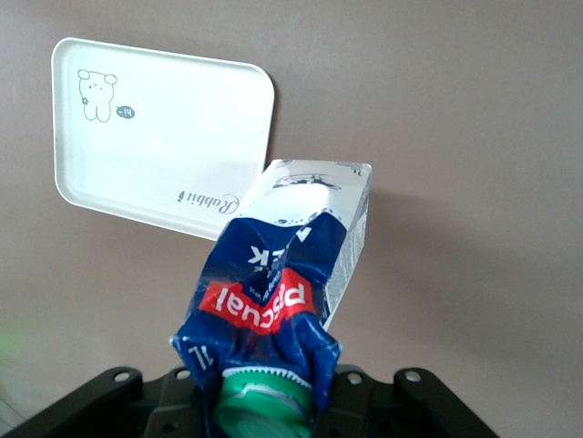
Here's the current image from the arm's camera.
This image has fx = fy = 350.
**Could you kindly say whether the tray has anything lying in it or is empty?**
The tray looks empty.

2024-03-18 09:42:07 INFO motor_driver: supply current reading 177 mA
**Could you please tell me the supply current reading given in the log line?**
177 mA

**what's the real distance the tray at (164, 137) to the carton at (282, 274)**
They're about 389 millimeters apart.

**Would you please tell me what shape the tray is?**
It is a rectangle with rounded corners.

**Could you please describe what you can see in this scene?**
A blue and white carton with a red label and a green cap is near the black gripper at the bottom of the view. Behind it, a white tray with a small cartoon animal drawn on it rests on a plain greyish-brown surface.

